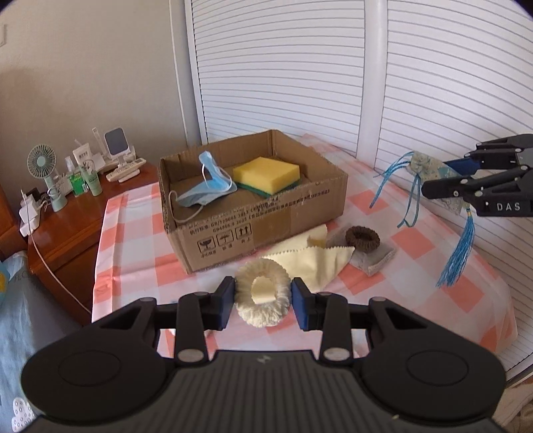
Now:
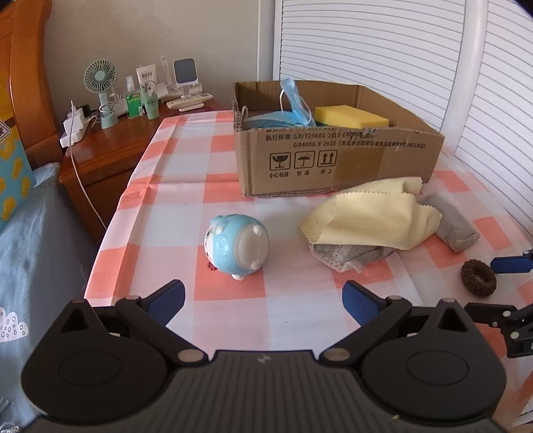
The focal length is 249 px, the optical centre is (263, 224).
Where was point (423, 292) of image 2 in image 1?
hidden
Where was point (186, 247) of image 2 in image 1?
hidden
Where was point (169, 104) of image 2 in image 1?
[108, 177]
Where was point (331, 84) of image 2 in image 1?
[246, 137]
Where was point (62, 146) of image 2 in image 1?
[23, 235]
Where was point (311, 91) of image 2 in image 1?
[231, 148]
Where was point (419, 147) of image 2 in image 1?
[324, 193]
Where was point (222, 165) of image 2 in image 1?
[165, 246]
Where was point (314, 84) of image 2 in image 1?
[230, 141]
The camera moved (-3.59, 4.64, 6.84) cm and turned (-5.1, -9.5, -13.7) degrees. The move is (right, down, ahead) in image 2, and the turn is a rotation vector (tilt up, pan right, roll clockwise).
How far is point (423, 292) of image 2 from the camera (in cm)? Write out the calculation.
Same point in image 1: hidden, so can't triangulate
Depth ≈ 17.5 cm
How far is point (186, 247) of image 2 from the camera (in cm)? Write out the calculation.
Same point in image 1: hidden, so can't triangulate
Depth ≈ 21.1 cm
